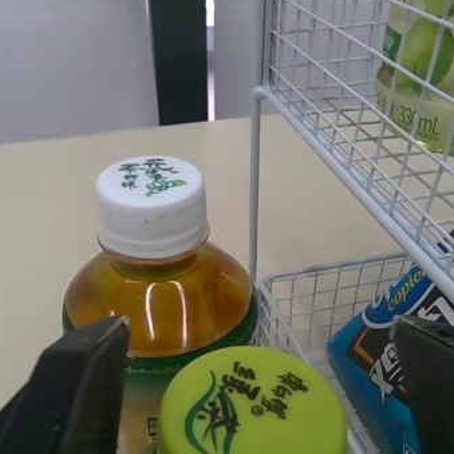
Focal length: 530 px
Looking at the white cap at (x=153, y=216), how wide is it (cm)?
3
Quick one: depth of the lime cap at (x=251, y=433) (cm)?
8
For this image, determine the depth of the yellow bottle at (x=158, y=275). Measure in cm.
15
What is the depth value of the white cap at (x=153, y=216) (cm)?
13
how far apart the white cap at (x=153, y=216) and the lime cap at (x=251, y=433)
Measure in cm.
7
